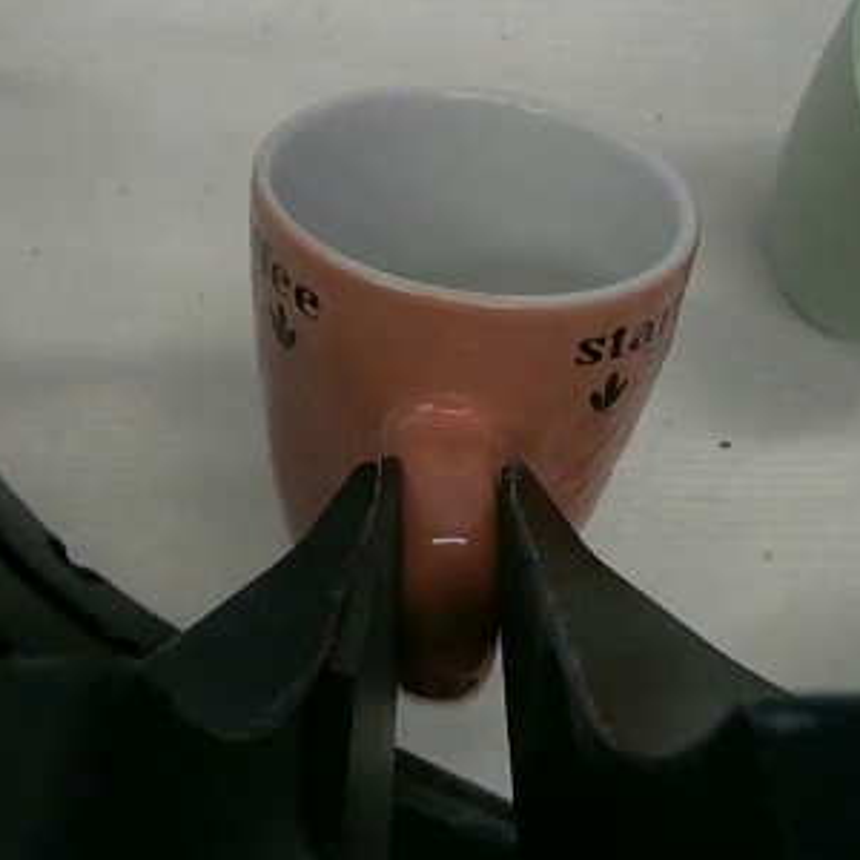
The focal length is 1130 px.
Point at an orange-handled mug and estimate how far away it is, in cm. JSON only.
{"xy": [474, 259], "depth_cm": 19.5}
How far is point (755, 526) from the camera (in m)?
0.27
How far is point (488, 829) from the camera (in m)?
0.15
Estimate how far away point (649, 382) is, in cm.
16.9
